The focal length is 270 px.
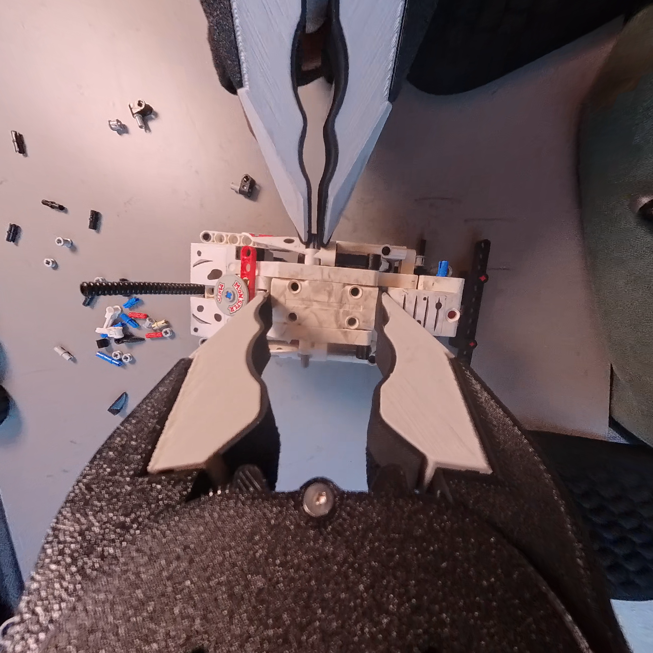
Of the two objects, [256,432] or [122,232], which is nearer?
[256,432]

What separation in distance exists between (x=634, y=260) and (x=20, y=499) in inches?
22.26

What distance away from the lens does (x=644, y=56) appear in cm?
16.2

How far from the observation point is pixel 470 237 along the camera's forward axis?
0.695ft

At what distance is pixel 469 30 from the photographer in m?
0.176

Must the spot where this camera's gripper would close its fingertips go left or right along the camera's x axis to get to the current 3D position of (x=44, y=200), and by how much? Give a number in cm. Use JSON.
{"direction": "left", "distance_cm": 24.0}

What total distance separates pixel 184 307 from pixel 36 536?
303 millimetres

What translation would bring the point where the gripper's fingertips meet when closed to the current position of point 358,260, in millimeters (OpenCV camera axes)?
(19, -24, 6)

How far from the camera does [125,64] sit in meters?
0.216

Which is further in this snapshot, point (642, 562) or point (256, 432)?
point (642, 562)

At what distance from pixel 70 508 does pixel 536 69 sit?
1.062ft

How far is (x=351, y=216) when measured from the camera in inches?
8.58

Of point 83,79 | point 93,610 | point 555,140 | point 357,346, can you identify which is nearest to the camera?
point 93,610

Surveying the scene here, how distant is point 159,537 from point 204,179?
247 millimetres

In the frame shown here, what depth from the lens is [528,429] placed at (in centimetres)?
22.8

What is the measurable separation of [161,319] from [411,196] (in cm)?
23.5

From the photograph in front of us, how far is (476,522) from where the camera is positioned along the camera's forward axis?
0.049m

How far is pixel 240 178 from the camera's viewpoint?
221mm

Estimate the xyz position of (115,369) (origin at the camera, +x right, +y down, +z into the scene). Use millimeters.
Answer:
(-196, 40, 255)

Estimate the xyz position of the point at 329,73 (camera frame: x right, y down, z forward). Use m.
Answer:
(0.002, -0.181, 0.196)

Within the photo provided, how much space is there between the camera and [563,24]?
6.83 inches

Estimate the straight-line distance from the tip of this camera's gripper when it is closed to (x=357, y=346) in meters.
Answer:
0.031

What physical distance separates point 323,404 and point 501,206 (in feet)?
0.692

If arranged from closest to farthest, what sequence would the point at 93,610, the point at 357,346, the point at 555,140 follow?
the point at 93,610 → the point at 357,346 → the point at 555,140

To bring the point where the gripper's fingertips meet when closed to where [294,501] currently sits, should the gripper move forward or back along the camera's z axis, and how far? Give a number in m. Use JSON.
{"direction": "back", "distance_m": 0.101}

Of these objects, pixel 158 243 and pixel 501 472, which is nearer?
pixel 501 472

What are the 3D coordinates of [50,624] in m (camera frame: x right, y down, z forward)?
(-0.041, 0.044, 0.041)
